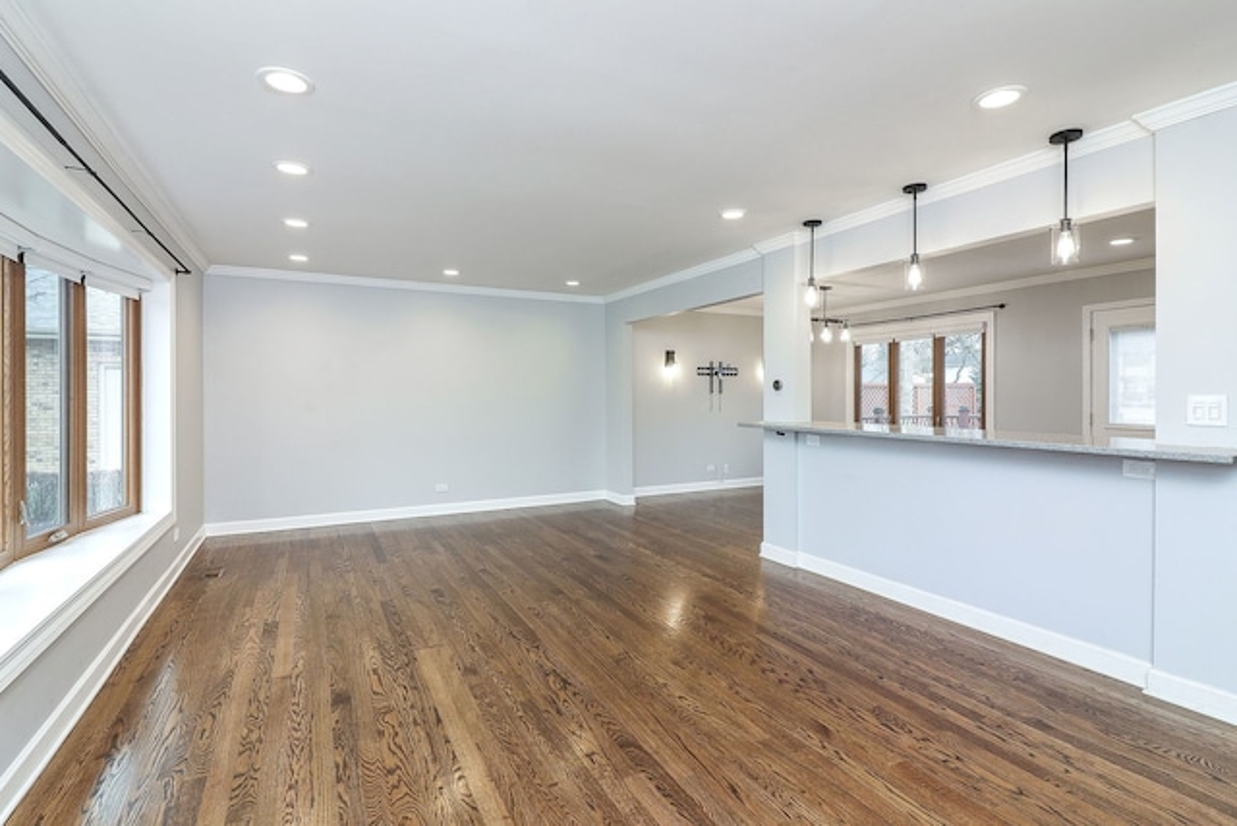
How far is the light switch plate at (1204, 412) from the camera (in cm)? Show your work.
Edges: (1186, 410), (1228, 410)
Actual size ≈ 17.5 cm
Size in pixels = 1228 - 1186 = 42 px
Focal length ≈ 610 px
Depth = focal length · actual size / size in pixels = 610 · 17.5 / 42 = 254.2 cm
